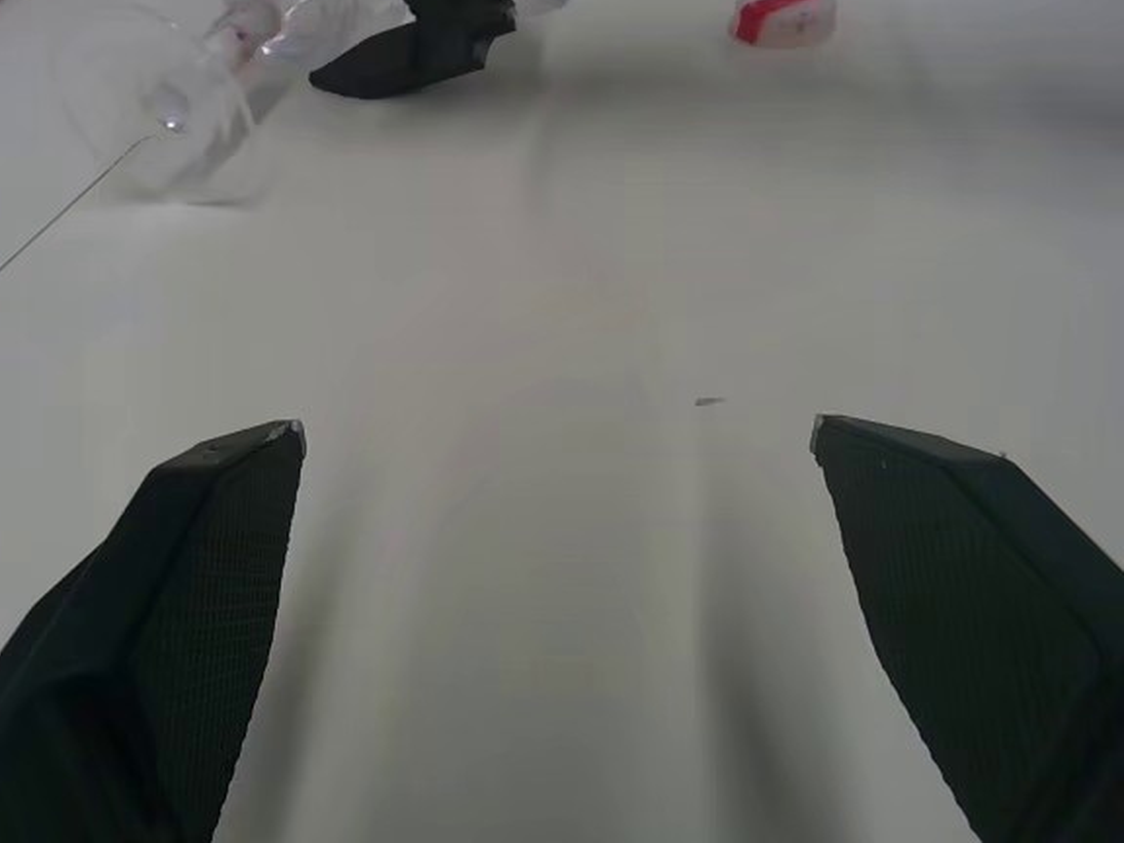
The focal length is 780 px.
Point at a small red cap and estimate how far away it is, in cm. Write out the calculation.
Pixel: (783, 16)
Edges: (732, 16), (836, 16)
Span in the image = 836 - 732 = 104 px
Physical span ≈ 4.1 cm
Depth = focal length · physical span / span in the image = 780 · 4.1 / 104 = 30.7 cm
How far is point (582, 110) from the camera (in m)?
0.286
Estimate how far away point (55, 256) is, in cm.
25.3
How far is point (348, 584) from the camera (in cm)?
15.6
